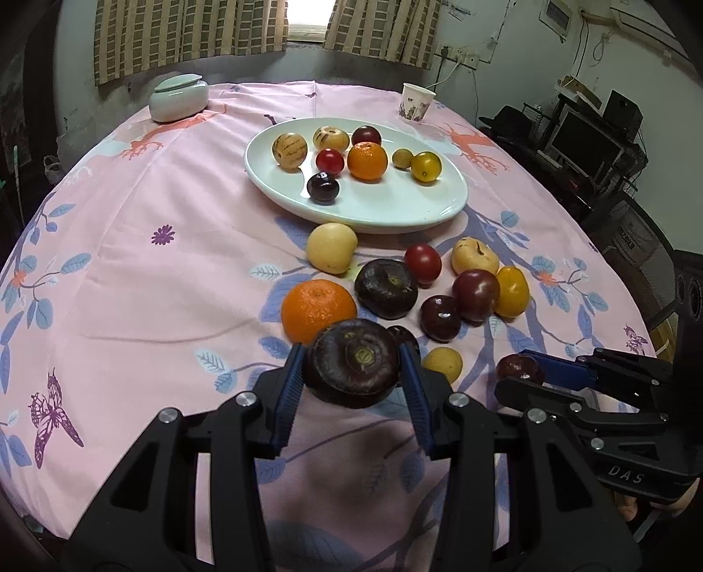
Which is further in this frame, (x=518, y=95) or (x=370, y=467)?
(x=518, y=95)

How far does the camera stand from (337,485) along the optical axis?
108 mm

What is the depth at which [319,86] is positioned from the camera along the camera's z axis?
0.59 m

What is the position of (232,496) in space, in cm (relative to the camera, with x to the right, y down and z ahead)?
(-2.6, 4.8, 4.1)

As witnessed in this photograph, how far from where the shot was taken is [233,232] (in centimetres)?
21.6

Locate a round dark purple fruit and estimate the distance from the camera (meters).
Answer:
(353,372), 0.104 meters

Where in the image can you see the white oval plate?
(395, 216)

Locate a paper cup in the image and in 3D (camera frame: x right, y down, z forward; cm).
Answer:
[417, 101], at (13.5, -36.7, 46.1)

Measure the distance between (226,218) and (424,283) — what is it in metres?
0.18

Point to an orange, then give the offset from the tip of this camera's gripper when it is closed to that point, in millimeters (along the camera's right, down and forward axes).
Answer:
(317, 308), offset (-19, -19, 18)

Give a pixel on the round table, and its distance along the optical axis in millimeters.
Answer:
(132,247), 188 millimeters

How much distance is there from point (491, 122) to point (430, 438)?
1494mm

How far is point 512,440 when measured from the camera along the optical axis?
0.203 feet

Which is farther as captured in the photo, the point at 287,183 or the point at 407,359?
the point at 287,183

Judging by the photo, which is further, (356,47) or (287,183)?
(356,47)

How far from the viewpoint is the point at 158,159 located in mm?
286

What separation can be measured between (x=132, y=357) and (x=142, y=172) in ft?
0.89

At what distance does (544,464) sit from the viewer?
0.145ft

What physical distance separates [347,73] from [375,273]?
1.20 meters

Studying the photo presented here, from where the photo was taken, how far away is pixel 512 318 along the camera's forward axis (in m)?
0.21

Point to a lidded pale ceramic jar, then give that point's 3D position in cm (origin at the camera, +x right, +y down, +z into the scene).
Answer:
(178,97), at (-34.1, -35.8, 35.9)

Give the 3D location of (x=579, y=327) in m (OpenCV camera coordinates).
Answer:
(0.242, 0.051, 0.209)

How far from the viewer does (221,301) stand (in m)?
0.17
